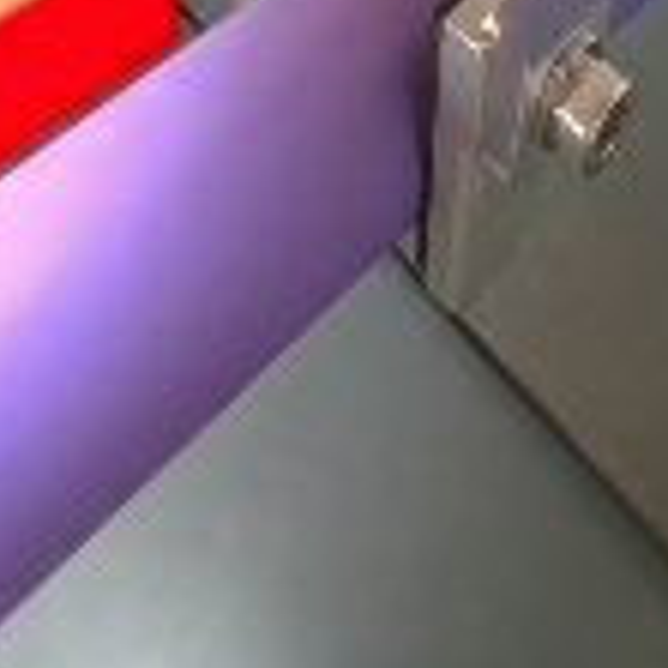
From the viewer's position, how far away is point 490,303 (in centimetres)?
32.9

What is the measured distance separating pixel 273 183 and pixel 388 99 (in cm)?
1.9

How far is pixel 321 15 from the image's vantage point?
0.400ft

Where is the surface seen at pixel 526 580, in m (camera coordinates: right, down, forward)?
(0.061, 0.059, 0.297)

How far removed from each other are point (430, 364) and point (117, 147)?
23.5 cm

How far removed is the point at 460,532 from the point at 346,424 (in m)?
0.049

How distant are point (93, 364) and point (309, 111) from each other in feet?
0.117

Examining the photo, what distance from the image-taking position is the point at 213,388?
0.372 ft

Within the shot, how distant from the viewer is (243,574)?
30.0 centimetres

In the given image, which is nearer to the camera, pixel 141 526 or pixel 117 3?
pixel 141 526

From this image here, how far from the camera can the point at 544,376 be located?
317 mm

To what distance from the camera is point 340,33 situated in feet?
0.397

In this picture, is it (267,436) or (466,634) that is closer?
(466,634)

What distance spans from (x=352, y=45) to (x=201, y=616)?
202 millimetres

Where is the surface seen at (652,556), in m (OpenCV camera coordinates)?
(0.102, 0.053, 0.299)

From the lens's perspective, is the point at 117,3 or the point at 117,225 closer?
the point at 117,225

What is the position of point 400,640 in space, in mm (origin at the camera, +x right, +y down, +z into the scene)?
(20, 71, 289)

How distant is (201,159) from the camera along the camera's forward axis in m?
0.110

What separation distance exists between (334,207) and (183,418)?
27mm

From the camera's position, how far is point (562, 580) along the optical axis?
11.69 inches

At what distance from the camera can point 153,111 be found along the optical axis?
0.370 feet

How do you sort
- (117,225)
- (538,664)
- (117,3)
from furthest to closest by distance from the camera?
(117,3) > (538,664) > (117,225)

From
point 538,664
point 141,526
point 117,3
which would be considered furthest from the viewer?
point 117,3
